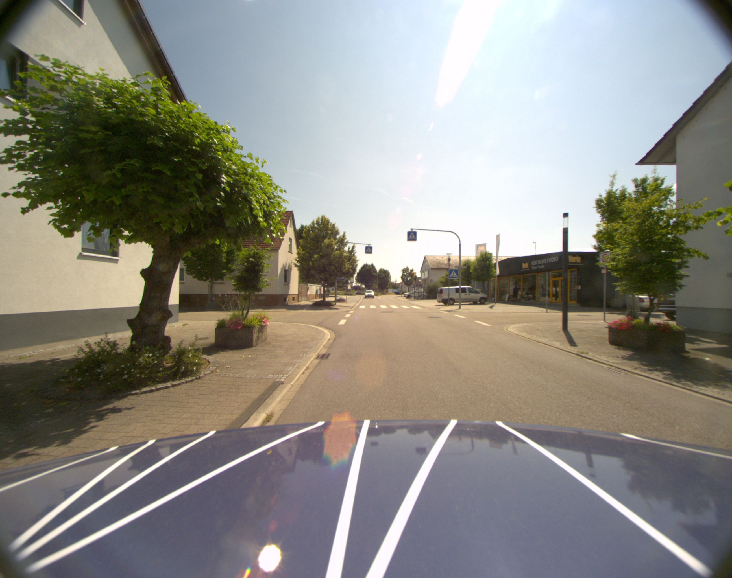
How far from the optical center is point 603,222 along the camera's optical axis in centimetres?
1144

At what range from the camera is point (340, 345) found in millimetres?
7835

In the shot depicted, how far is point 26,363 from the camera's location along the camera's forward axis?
207 inches

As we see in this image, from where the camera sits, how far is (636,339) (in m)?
6.68

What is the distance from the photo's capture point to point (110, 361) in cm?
392

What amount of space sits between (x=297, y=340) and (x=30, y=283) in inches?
236

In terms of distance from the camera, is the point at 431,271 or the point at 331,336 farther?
the point at 431,271

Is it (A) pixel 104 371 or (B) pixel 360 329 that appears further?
(B) pixel 360 329

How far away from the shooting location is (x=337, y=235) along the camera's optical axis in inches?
928

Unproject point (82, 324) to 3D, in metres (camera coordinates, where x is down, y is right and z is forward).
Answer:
(0.81, -7.11, 6.41)

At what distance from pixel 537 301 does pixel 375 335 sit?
23138mm

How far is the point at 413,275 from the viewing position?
6709 centimetres

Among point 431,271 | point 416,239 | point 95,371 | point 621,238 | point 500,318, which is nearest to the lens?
point 95,371

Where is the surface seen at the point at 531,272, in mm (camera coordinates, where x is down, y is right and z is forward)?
(-1758, 15202, 23743)

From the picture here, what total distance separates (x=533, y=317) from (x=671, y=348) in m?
8.69

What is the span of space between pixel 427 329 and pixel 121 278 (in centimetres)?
1053

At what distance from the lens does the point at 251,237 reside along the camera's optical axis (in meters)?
6.32

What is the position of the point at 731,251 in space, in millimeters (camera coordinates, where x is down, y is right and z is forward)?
(-1221, 11061, 7822)

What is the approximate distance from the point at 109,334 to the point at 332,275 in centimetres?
1647

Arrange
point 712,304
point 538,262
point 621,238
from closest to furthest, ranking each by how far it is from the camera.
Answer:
point 621,238, point 712,304, point 538,262

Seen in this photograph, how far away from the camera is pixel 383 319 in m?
14.5

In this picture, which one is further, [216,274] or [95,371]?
[216,274]

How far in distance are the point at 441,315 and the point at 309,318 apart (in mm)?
8893
